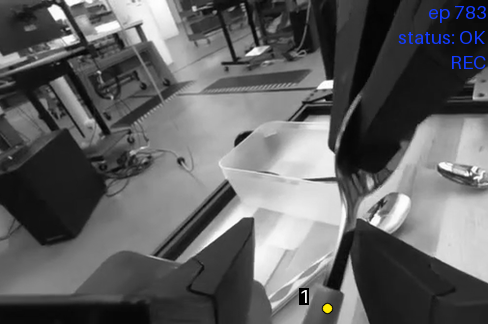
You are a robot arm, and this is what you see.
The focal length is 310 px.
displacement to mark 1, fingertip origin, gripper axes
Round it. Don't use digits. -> Right: zero centimetres / down: one centimetre / back: three centimetres.
